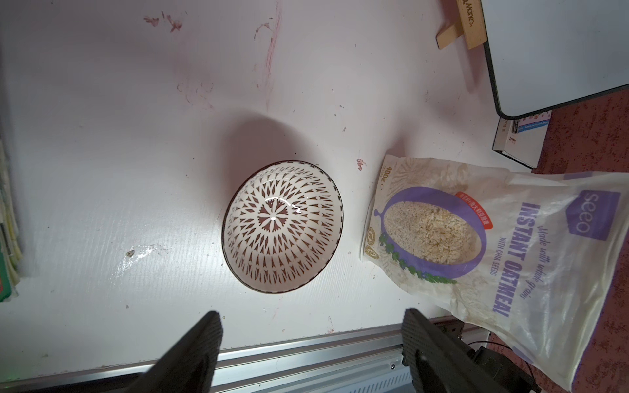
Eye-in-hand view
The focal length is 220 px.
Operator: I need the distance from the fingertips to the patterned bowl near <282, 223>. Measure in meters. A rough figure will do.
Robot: 0.15 metres
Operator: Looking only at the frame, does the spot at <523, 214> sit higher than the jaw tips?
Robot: yes
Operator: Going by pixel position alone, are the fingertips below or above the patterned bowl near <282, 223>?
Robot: below
